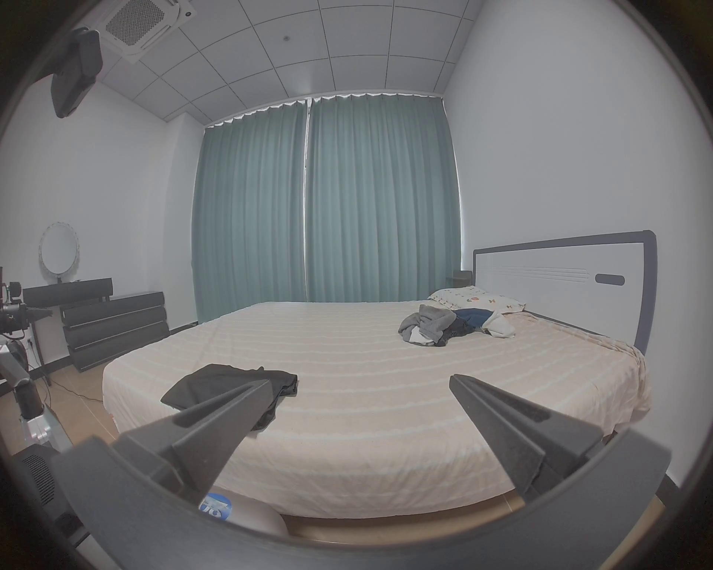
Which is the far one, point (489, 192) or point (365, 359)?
point (489, 192)
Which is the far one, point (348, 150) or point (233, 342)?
point (348, 150)
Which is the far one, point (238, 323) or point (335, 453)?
point (238, 323)
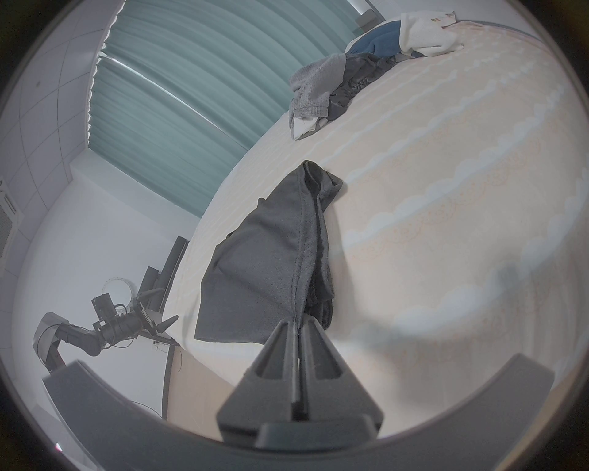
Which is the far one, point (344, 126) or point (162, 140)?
point (162, 140)
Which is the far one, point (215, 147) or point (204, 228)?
point (215, 147)
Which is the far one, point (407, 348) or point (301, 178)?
point (301, 178)
